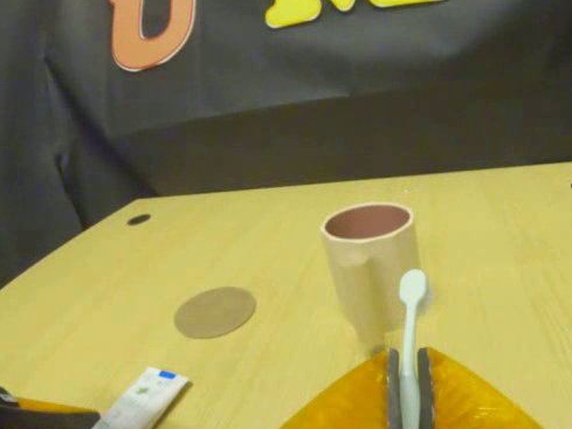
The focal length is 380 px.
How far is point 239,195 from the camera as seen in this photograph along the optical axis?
30.61 inches

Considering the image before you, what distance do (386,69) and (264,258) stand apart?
1.363 ft

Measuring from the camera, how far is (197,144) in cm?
76.2

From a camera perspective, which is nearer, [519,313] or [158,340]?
[519,313]

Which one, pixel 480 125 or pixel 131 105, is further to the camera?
pixel 131 105

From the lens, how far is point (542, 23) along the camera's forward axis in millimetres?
439

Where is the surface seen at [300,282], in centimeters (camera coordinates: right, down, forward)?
(1.3, 8.6, 41.9)

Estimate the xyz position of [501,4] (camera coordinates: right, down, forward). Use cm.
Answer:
(32.6, -40.6, 45.3)

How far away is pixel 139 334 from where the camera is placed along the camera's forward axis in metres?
0.39

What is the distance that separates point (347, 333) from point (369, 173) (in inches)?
17.89

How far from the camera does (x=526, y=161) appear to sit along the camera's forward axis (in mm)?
577

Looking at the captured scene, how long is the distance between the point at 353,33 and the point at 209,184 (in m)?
0.45

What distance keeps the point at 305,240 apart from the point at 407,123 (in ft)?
1.03

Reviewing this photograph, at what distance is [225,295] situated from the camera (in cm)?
42.9

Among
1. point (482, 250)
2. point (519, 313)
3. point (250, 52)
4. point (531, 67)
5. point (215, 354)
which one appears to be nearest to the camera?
point (519, 313)

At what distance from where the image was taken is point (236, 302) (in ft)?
1.35

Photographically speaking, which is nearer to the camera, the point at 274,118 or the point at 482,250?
the point at 482,250

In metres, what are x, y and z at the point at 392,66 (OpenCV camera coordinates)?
(0.171, -0.295, 0.586)

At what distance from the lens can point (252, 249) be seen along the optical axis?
1.725 feet

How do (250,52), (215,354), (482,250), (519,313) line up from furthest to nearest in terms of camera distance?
(250,52) → (482,250) → (215,354) → (519,313)

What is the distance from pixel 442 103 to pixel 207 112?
0.46 m

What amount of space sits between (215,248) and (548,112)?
24.33 inches

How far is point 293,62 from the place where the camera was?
25.56 inches
